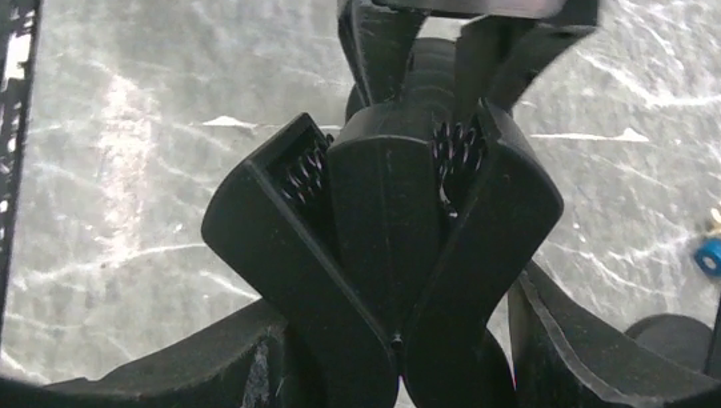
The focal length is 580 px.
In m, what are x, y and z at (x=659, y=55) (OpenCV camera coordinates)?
(0.248, -0.124, 0.448)

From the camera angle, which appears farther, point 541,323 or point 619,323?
point 619,323

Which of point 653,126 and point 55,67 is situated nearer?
point 55,67

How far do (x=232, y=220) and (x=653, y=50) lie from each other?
453 millimetres

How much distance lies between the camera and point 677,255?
16.22 inches

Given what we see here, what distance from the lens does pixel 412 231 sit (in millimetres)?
114

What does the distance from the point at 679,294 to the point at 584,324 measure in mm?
376

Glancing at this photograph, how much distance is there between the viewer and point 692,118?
43.9 cm

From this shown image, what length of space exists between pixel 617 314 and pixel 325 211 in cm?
34.9

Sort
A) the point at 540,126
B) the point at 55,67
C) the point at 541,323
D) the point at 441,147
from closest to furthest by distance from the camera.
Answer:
the point at 541,323 → the point at 441,147 → the point at 55,67 → the point at 540,126

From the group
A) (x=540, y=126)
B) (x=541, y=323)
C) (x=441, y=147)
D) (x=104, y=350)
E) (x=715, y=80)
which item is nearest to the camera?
(x=541, y=323)

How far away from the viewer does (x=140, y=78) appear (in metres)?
0.399

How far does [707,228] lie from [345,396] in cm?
41.0

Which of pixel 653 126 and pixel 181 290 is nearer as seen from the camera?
pixel 181 290

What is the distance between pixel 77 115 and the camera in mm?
389

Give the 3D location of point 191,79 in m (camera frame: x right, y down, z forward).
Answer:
(-0.110, -0.083, 0.402)

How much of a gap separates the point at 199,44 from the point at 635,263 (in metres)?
0.346

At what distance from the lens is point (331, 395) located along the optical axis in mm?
115

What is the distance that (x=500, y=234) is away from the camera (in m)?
0.110

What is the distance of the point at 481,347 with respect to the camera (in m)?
0.114

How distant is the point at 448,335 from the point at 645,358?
0.043 m

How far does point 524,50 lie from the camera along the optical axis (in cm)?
19.0

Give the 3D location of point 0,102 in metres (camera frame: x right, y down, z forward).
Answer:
(-0.216, -0.062, 0.385)
